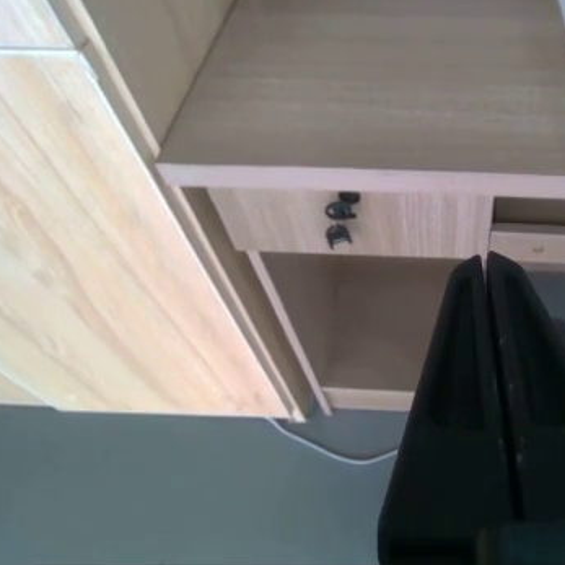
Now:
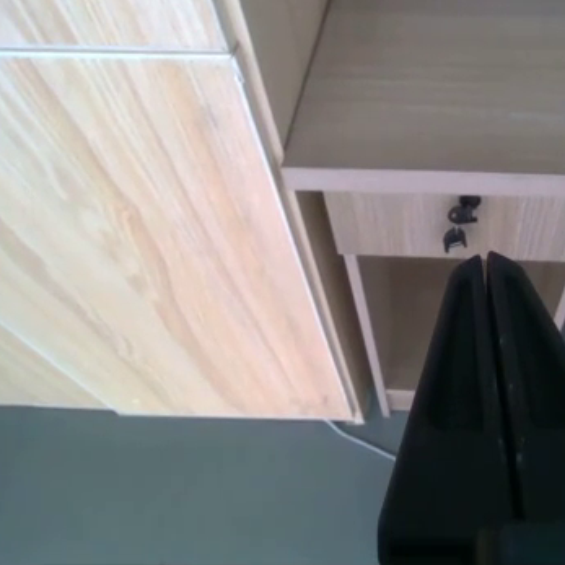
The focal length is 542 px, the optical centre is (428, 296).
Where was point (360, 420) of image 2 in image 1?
[301, 418]
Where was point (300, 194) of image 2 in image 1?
[186, 190]
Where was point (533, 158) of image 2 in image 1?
[403, 154]
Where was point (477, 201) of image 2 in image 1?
[357, 197]
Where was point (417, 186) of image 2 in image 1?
[290, 182]
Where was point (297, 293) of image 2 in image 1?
[202, 289]
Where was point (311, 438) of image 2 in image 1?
[256, 437]
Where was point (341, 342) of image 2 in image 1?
[261, 339]
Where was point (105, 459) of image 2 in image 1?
[47, 456]
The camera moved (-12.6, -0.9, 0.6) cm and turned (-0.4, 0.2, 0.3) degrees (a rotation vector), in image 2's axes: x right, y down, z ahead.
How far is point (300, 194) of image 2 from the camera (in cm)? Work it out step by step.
In image 1: (186, 190)
Lens distortion: small
Corrected for the turn = (186, 190) rotated by (0.4, -0.2, -0.3) degrees = (183, 187)
Parallax in x = 183 - 300 = -117 px
Pixels from centre = 183 - 428 = -245 px
Depth = (focal length * move right - pixels from centre * move ahead) / parallax = (542 * (-12.6) - (-245) * 0.6) / (-117) = (-6829.2 - (-147)) / (-117) = -6682.2 / (-117) = 57.1 cm
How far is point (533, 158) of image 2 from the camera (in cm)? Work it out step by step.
In image 1: (403, 154)
Lens distortion: small
Corrected for the turn = (403, 154) rotated by (0.4, -0.2, -0.3) degrees = (400, 150)
Parallax in x = 400 - 533 = -133 px
Pixels from centre = 400 - 428 = -28 px
Depth = (focal length * move right - pixels from centre * move ahead) / parallax = (542 * (-12.6) - (-28) * 0.6) / (-133) = (-6829.2 - (-16.8)) / (-133) = -6812.4 / (-133) = 51.2 cm
